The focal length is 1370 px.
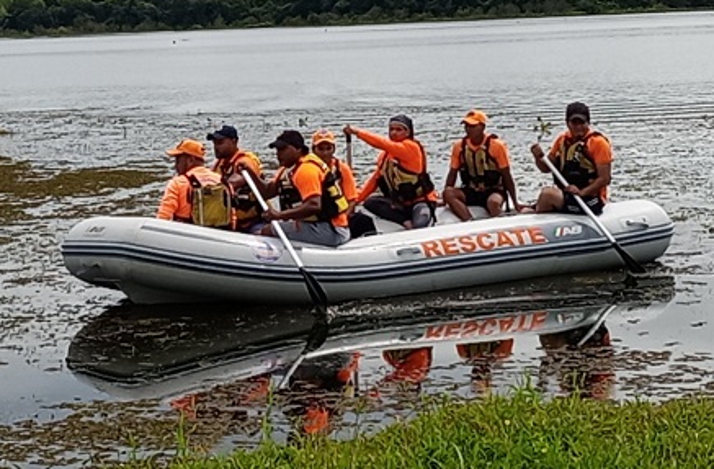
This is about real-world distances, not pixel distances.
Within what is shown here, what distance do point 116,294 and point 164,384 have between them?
2.58 m

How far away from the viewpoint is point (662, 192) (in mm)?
15071

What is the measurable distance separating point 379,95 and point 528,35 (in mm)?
38632

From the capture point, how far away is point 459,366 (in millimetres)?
8214

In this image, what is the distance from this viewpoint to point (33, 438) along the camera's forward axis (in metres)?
6.95

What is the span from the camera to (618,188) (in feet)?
50.4

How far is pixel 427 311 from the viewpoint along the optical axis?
9812 mm

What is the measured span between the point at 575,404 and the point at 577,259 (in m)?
4.49

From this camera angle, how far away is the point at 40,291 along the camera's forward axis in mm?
10642

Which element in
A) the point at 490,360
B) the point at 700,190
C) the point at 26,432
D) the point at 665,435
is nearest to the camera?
the point at 665,435

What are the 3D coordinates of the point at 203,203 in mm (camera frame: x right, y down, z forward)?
(-1146, -232, 10239)

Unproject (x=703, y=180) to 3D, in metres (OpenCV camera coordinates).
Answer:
(4.00, -0.62, 15.80)

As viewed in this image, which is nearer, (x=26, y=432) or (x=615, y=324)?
(x=26, y=432)

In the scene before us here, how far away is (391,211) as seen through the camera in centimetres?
1149

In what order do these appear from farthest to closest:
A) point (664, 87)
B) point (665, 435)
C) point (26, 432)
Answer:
point (664, 87) → point (26, 432) → point (665, 435)

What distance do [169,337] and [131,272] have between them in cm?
72

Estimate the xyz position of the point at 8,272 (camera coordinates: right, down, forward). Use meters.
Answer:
(-2.89, 0.31, 11.38)

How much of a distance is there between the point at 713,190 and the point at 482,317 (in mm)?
6317

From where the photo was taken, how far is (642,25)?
77.7m

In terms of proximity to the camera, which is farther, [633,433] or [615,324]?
[615,324]

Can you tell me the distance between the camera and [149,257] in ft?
31.7

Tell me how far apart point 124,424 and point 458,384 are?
6.21 feet

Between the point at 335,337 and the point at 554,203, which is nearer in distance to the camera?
the point at 335,337
